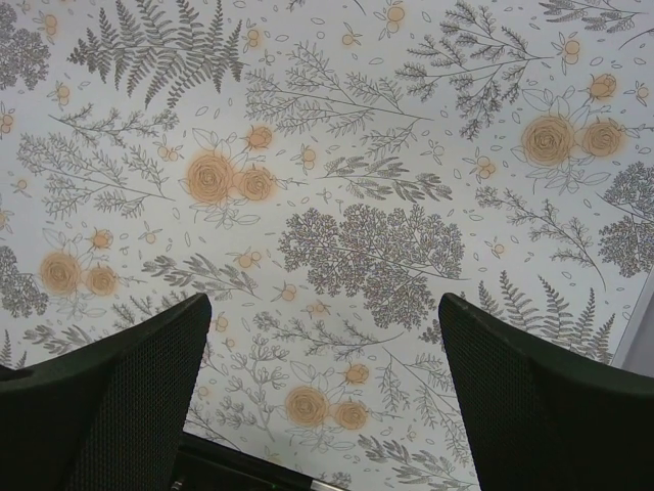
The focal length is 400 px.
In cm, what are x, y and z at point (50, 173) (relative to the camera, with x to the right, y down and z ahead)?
(-25.2, -7.0, 36.2)

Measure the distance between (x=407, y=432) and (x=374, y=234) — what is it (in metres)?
0.178

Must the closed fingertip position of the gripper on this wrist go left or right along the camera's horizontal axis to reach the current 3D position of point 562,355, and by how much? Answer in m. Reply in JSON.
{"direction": "right", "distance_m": 0.054}

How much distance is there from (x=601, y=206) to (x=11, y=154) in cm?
51.3

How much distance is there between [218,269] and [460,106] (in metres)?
0.245

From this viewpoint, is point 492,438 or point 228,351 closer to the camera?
point 492,438

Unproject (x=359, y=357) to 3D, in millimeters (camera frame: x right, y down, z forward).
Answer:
(28, 94, 352)

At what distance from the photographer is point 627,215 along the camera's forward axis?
1.038 feet

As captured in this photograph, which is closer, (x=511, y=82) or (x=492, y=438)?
(x=492, y=438)

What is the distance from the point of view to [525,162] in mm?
320

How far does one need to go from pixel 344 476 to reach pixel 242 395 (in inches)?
4.71

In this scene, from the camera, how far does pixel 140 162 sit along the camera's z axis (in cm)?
35.2

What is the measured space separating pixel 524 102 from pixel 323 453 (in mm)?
346

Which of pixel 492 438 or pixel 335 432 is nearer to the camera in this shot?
pixel 492 438

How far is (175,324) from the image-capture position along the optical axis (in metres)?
0.115

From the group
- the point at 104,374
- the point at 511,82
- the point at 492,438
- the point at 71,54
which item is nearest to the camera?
the point at 104,374

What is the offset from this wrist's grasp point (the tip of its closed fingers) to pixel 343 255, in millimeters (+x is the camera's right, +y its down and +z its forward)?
(15, -15, 194)

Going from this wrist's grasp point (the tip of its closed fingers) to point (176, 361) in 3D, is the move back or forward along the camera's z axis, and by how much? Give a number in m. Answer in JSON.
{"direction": "back", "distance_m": 0.034}

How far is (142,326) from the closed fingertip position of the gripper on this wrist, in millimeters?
64

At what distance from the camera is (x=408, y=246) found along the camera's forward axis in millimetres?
337

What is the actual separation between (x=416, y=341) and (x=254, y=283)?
149 millimetres

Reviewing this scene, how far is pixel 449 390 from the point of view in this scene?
1.139 feet

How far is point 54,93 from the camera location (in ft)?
1.158

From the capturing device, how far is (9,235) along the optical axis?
1.223 feet

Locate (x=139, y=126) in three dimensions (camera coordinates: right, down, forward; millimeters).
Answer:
(-164, -108, 349)

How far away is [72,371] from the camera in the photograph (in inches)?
2.98

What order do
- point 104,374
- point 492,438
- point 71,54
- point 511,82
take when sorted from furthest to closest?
point 71,54 → point 511,82 → point 492,438 → point 104,374
